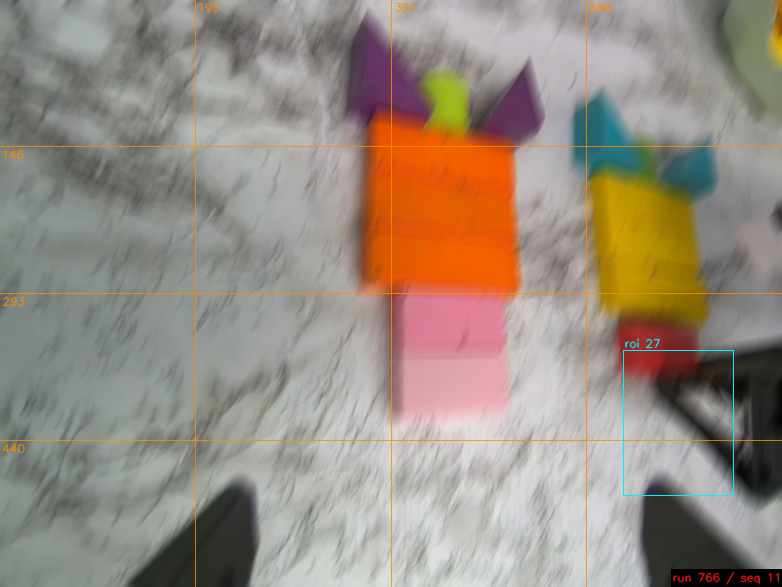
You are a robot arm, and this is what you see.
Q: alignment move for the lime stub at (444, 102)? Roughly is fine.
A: Right: 0 centimetres / up: 3 centimetres
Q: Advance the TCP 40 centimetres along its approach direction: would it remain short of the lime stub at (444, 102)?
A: Nope
